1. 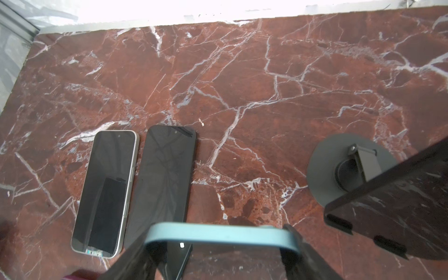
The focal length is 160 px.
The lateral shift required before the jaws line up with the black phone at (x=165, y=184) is 6.3 cm to the left.
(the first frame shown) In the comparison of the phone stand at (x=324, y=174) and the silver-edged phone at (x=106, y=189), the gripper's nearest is the phone stand.
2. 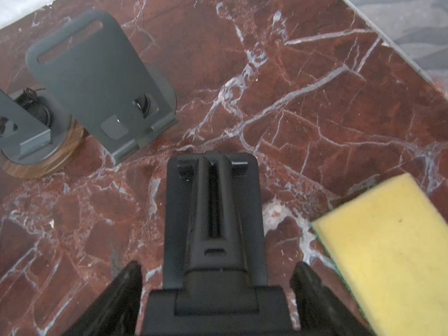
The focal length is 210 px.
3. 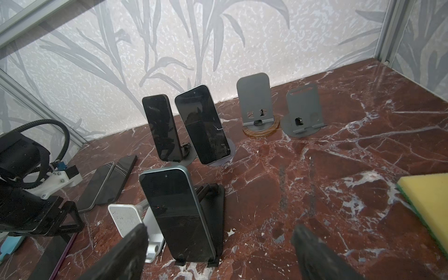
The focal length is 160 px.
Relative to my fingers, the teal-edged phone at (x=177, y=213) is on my left.
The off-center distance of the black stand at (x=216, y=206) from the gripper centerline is 0.1 cm to the left.
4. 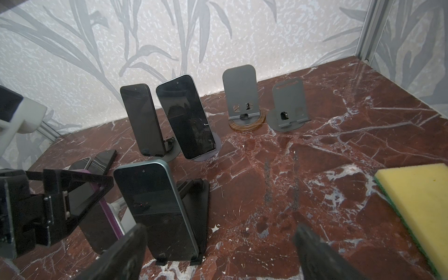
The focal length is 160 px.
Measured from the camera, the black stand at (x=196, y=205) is 28.3 cm away.
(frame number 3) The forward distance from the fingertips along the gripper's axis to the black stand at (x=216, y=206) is 15.1 cm.
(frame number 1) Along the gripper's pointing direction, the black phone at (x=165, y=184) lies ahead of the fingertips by 8.9 cm.
